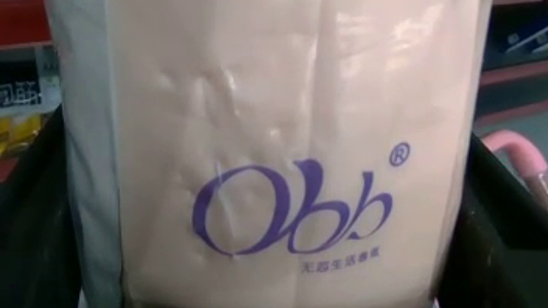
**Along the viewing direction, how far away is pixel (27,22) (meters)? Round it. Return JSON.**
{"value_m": 0.32}

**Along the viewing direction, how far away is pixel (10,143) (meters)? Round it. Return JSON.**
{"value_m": 0.63}

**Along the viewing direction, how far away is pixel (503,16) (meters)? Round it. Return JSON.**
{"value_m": 1.21}

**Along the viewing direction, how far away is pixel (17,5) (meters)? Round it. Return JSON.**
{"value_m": 0.31}

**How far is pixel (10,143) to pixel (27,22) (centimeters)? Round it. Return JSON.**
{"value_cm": 36}

